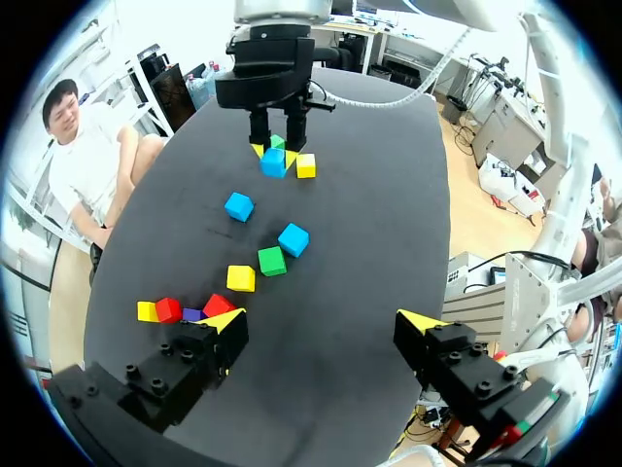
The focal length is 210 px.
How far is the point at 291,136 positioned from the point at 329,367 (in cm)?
29.8

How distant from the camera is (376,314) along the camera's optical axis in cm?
26.0

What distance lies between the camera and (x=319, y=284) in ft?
0.90

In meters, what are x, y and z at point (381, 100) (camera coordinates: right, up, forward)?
(0.171, 0.384, 0.462)

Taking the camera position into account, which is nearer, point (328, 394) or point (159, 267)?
point (328, 394)

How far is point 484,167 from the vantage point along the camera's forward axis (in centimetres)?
127.5

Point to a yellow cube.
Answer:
(239, 278)

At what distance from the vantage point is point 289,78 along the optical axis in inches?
5.28

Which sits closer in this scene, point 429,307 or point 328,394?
point 328,394

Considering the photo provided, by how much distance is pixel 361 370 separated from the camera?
230 mm

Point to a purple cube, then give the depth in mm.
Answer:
[192,314], 220 mm

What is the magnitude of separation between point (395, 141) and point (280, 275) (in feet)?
1.18

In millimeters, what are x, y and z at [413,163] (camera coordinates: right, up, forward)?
(190, 151, 368)

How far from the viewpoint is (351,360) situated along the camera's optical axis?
0.773ft

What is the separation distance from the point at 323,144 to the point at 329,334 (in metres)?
0.34

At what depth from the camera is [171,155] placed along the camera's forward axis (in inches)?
14.51

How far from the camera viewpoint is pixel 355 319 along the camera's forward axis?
258 mm

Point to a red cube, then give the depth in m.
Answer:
(217, 305), 0.229 m

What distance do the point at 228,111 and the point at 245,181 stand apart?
10.83 inches

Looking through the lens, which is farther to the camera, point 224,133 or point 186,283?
point 224,133
